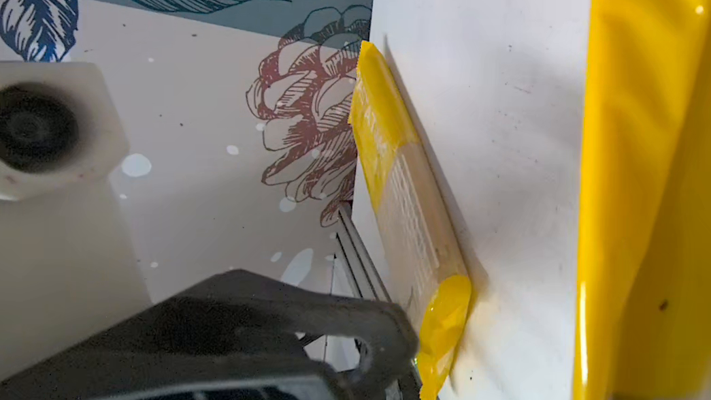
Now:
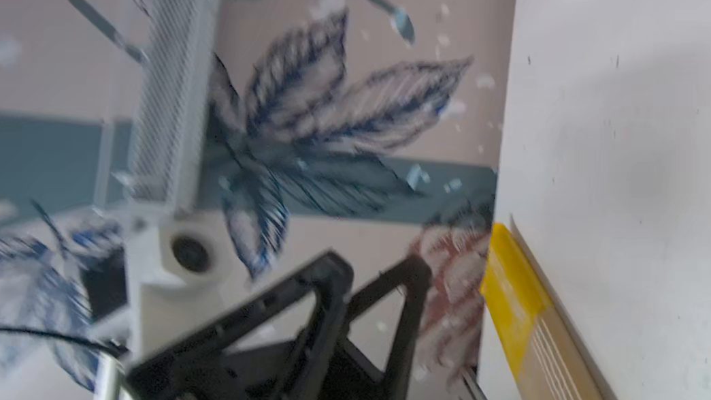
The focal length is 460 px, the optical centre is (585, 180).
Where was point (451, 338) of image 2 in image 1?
[323, 170]
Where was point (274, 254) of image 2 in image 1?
[64, 45]
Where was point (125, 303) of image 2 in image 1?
out of view
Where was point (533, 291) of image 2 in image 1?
[398, 123]
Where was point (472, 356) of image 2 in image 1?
[348, 191]
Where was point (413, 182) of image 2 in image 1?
out of view
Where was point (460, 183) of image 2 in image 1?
out of view
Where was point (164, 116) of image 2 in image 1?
out of view
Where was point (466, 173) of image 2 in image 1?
out of view
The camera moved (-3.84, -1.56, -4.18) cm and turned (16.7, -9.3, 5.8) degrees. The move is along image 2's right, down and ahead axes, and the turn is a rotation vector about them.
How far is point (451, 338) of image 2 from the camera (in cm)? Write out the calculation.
Same point in image 1: (323, 170)
Lens distortion: small, but non-square pixels can throw off triangulation
Depth ≈ 65.0 cm
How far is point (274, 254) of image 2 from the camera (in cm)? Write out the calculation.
Same point in image 1: (64, 45)
Lens distortion: small, but non-square pixels can throw off triangulation
Depth ≈ 55.4 cm
